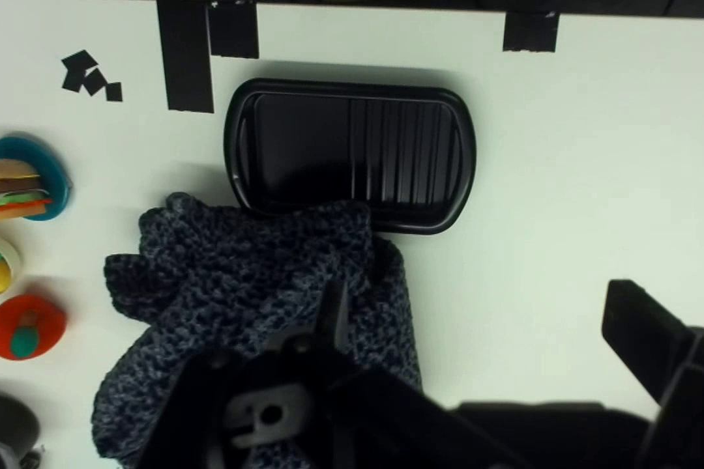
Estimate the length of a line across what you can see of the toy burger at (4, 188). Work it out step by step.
True size ≈ 6.2 cm
Endpoints: (0, 159), (8, 218)
Apparent size = √((8 − 0)² + (218 − 159)²) = 60 px
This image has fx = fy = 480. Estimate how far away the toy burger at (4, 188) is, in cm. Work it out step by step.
Distance = focal length × true size / apparent size = 480 × 6.2 / 60 = 49.6 cm
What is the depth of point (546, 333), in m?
0.585
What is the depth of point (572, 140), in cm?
49.1
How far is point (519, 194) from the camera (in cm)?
51.7
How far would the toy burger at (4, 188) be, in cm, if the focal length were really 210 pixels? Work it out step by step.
Distance = focal length × true size / apparent size = 210 × 6.2 / 60 = 21.7 cm
